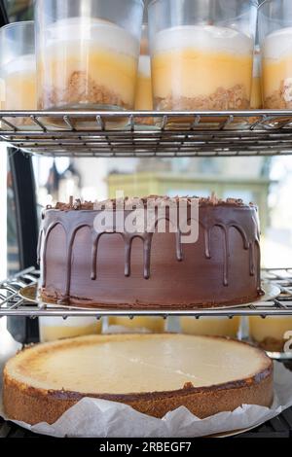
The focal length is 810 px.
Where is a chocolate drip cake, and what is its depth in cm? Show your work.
Position in the image: (150, 256)
Opposite edges: (39, 258), (259, 256)
Span in the image = √((259 − 39)² + (258 − 256)²) = 220 px
Real span ≈ 20.9 cm
Depth = focal length × real span / span in the image = 810 × 20.9 / 220 = 77.0 cm
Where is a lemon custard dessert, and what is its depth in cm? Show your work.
Position in the image: (88, 66)
Opposite edges: (39, 74), (137, 57)
Span in the image = √((137 − 39)² + (74 − 57)²) = 99 px
Real span ≈ 8.7 cm
Depth = focal length × real span / span in the image = 810 × 8.7 / 99 = 71.2 cm
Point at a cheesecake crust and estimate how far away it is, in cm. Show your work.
Position in the image: (141, 402)
Opposite edges: (3, 400), (272, 392)
Span in the image = √((272 − 3)² + (400 − 392)²) = 269 px
Real span ≈ 25.4 cm
Depth = focal length × real span / span in the image = 810 × 25.4 / 269 = 76.5 cm
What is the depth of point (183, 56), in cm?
71.7
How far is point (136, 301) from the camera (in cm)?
75.7
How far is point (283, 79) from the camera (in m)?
0.727
